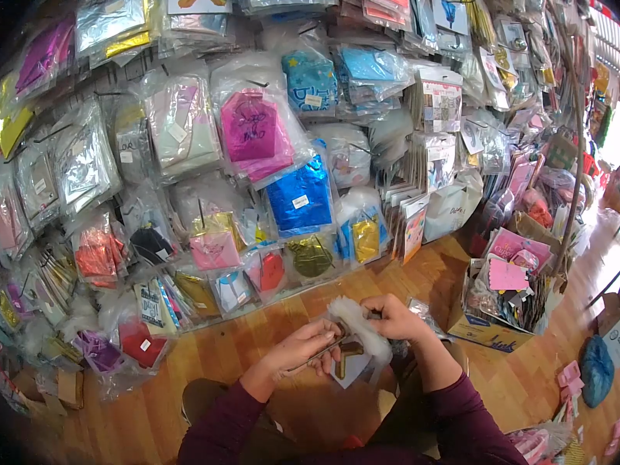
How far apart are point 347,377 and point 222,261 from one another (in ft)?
1.213

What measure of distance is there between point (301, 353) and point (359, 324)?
97mm

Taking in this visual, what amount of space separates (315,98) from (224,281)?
0.518 metres

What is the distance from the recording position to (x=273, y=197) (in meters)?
0.544

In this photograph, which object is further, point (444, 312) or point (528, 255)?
point (444, 312)

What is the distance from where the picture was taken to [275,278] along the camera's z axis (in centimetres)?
77.4

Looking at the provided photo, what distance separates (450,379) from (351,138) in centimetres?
54.9

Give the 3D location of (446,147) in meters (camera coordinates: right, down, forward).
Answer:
(0.419, -0.266, 0.613)

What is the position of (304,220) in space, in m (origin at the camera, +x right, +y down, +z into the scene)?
(-0.013, -0.028, 0.575)

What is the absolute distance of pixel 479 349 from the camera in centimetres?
70.2

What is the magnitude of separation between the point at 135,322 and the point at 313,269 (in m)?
0.623

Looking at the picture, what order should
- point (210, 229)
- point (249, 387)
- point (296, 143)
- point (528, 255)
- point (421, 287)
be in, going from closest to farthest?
point (249, 387) < point (296, 143) < point (210, 229) < point (528, 255) < point (421, 287)

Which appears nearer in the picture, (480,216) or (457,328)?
(457,328)

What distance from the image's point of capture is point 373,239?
2.487 ft

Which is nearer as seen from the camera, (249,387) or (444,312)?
(249,387)

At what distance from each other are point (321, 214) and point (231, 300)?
361 millimetres

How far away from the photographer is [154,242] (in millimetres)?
426

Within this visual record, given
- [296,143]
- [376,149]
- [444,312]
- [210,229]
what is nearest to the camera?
[296,143]

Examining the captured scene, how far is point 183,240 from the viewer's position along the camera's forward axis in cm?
51.2

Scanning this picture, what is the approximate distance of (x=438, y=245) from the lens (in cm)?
114.1

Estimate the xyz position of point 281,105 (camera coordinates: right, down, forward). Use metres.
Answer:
(-0.056, -0.235, 0.396)

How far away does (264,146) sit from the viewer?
415 mm

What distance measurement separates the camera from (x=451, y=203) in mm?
872
